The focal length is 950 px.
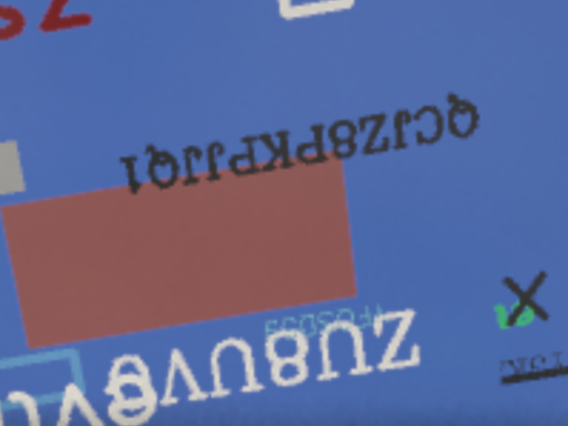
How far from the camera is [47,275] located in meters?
0.11

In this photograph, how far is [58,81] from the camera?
10.6 centimetres

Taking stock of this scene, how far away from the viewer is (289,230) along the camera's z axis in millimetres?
115

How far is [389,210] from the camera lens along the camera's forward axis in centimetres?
11.6

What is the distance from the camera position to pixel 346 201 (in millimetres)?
115

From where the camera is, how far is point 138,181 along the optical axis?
11.0 cm
